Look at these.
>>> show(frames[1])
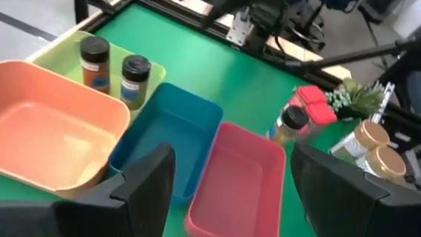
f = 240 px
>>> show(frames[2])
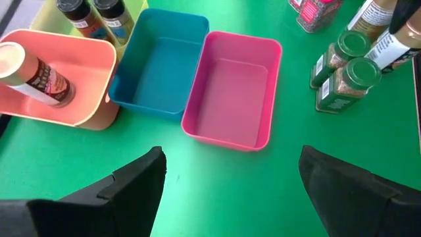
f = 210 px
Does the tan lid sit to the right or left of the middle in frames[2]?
left
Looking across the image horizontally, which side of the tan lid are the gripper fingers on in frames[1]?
left
